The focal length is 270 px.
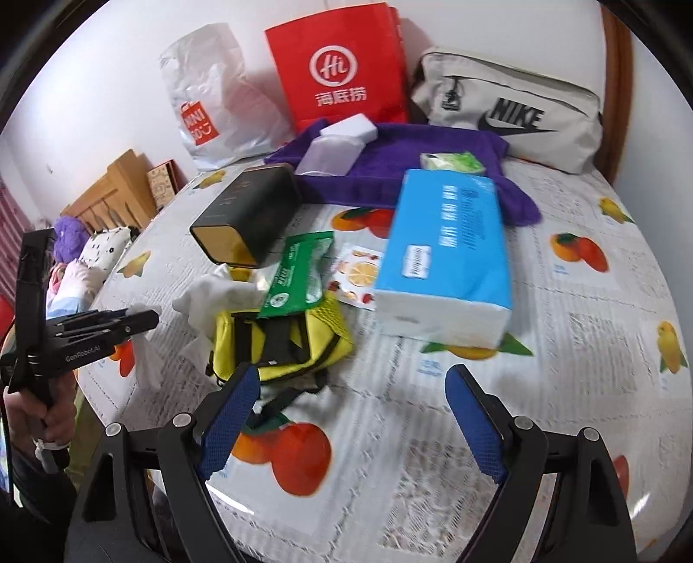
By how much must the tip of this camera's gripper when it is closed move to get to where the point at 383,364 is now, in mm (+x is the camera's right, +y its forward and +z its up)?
(21, 55, -13)

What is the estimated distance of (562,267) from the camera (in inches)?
8.00

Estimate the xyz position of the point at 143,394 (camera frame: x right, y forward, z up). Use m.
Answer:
(-0.213, 0.195, -0.102)

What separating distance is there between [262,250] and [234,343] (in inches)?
4.93

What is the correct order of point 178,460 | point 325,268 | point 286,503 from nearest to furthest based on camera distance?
point 178,460, point 286,503, point 325,268

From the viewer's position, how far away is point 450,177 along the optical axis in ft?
0.70

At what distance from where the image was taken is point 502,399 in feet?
0.49

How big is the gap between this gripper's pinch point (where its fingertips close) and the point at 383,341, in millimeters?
70

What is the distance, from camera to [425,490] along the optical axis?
125 millimetres

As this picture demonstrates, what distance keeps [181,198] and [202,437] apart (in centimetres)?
56.6

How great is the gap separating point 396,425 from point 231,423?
4.42 inches

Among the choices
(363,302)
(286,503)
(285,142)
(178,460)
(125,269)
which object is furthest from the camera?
(285,142)

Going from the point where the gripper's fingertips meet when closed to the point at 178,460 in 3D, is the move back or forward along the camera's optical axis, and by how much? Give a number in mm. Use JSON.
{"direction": "back", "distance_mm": 79}

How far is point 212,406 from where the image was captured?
2.99 inches

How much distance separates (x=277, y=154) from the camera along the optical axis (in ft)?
1.25

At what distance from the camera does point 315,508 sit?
0.13 meters

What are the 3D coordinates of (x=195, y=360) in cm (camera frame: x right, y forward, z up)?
(-13.3, 19.5, -5.7)

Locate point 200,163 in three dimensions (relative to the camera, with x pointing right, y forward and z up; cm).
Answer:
(-36.1, 50.4, 31.0)

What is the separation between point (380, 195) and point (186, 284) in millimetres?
253

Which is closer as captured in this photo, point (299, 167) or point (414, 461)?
point (414, 461)

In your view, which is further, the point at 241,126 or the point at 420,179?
the point at 241,126

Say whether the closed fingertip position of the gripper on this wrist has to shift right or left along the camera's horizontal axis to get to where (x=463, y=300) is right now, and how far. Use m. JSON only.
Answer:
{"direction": "right", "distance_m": 0.062}

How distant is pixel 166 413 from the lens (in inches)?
7.14

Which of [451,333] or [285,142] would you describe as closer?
[451,333]

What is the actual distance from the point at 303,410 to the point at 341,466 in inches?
1.90

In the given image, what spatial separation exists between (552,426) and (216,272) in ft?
1.02

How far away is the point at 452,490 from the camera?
0.12 metres
